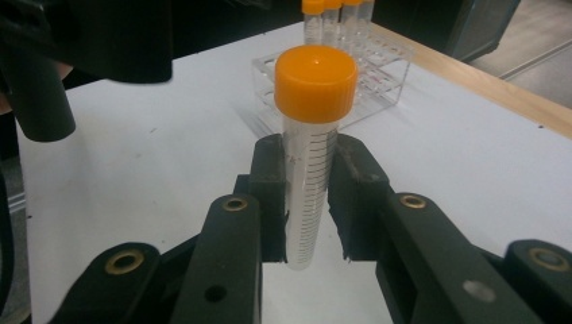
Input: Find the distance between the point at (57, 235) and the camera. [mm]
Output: 245 mm from the camera.
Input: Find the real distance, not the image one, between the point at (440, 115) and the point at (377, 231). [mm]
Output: Somewhere around 319 mm.
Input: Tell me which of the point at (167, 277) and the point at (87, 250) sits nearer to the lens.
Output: The nearer one is the point at (167, 277).
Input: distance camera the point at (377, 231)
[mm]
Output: It's roughly 79 mm from the lens.
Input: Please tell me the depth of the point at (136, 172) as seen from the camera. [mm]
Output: Roughly 293 mm from the viewpoint.
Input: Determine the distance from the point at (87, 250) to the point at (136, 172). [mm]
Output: Somewhere around 85 mm.
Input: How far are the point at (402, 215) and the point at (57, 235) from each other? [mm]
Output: Around 287 mm, point to point.
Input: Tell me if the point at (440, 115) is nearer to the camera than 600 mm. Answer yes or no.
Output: yes
